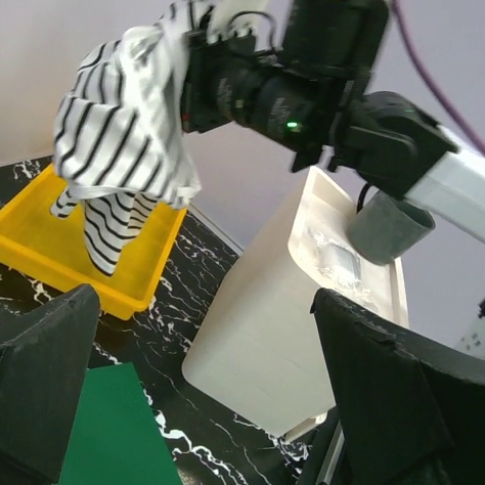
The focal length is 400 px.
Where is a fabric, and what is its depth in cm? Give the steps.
Position in the image: (122, 158)
Opposite edges: (54, 132), (182, 140)
Size in pixels = sqrt((182 - 54)^2 + (140 - 132)^2) = 128 px
Real size: about 11.3 cm
Distance from the camera = focal length * real size / size in pixels = 400 * 11.3 / 128 = 35.3 cm
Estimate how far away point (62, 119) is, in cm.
34.3
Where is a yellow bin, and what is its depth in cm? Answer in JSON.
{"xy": [42, 245], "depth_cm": 63.3}
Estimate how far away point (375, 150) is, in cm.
29.5
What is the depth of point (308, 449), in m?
0.61
